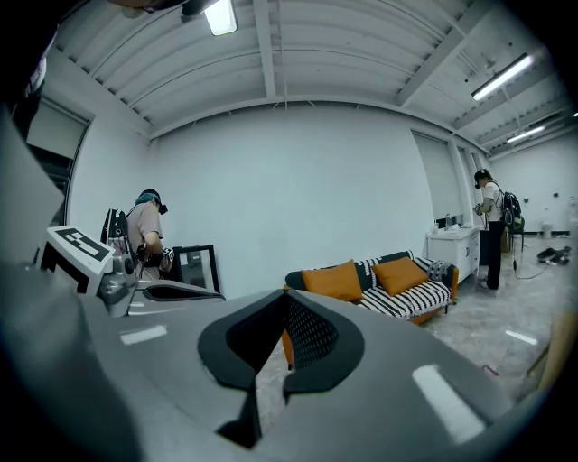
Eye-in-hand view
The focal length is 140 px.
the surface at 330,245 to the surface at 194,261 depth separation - 30cm
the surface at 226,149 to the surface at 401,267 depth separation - 27cm
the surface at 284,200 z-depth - 145cm
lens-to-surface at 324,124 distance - 148cm
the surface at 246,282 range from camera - 141cm
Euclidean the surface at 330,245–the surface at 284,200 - 70cm
